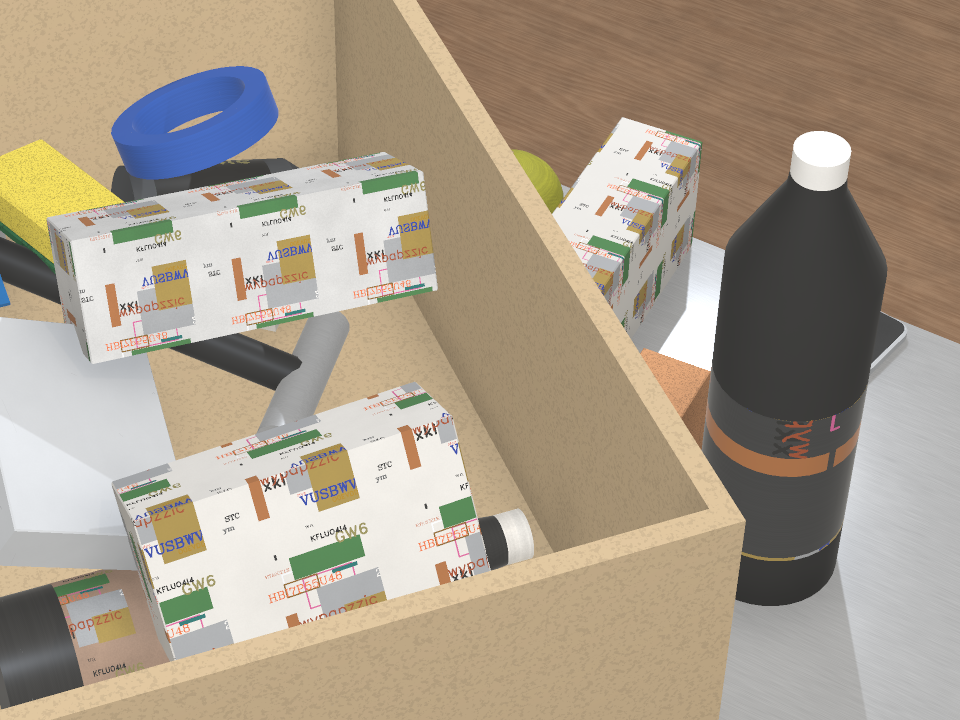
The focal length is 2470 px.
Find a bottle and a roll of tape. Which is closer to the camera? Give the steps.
Bottle: pixel (794, 371), depth ~ 132.9 cm
Roll of tape: pixel (203, 139), depth ~ 151.6 cm
Depths: 132.9 < 151.6
Closer to the camera: bottle
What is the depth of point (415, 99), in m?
1.53
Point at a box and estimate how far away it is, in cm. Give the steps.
Location: (242, 255)
Opposite edges: (59, 292), (428, 220)
Apparent size = sqrt((428 - 59)**2 + (292 - 220)**2) = 376 px
Real size ~ 21.1 cm
Depth = focal length * real size / apparent size = 2470 * 21.1 / 376 = 138.6 cm
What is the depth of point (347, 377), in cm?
159.1
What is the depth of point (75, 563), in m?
1.31
